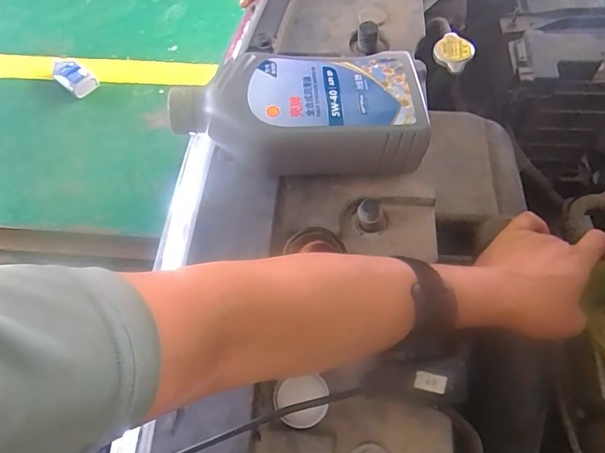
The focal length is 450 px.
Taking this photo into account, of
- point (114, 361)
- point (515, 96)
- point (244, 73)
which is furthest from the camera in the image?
point (515, 96)

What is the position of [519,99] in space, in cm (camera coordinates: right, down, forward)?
(27.1, -15.9, 56.0)

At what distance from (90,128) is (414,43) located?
1501mm

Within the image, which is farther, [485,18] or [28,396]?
[485,18]

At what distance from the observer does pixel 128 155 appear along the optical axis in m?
1.591

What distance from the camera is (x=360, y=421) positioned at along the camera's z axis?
0.327 m

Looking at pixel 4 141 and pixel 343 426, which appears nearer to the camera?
pixel 343 426

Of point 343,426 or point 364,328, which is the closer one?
point 364,328

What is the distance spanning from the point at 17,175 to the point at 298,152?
1660 mm

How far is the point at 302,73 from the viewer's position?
1.258ft

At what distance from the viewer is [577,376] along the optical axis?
48.2 cm

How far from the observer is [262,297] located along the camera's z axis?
9.66 inches

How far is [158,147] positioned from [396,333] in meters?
1.463

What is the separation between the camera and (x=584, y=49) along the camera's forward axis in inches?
20.95

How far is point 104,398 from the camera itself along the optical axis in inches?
7.37

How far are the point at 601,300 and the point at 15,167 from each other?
1847 mm

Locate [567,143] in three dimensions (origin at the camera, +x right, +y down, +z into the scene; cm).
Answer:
(38.8, -12.3, 65.7)

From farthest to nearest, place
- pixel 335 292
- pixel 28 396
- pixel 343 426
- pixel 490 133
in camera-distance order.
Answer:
pixel 490 133 → pixel 343 426 → pixel 335 292 → pixel 28 396

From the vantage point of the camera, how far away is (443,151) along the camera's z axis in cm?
47.6

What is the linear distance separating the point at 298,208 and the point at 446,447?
8.71 inches

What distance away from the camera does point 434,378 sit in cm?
31.1

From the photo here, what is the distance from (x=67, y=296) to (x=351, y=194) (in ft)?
0.873

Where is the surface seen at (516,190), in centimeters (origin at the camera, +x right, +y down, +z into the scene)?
(22.0, -3.8, 46.1)
